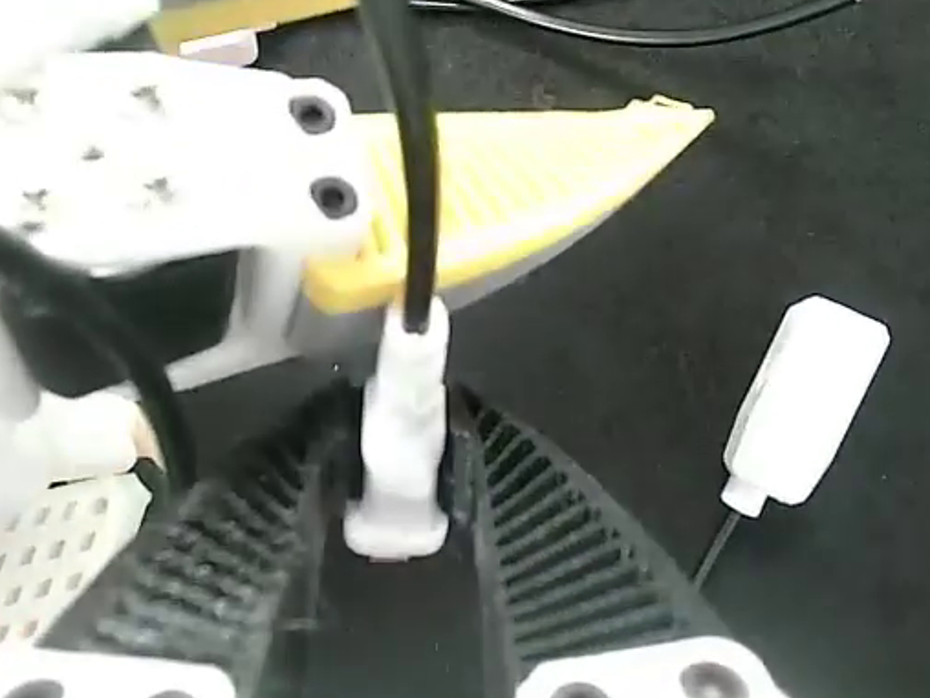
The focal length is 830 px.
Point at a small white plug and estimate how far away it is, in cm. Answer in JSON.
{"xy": [396, 457], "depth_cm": 11.5}
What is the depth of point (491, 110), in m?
0.254
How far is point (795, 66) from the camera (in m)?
0.245
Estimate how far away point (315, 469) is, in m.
0.106
